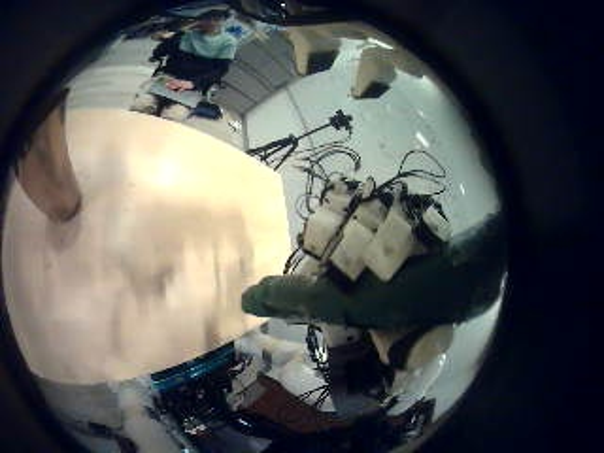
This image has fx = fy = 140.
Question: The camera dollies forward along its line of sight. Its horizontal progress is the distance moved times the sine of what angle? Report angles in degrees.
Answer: 70 deg

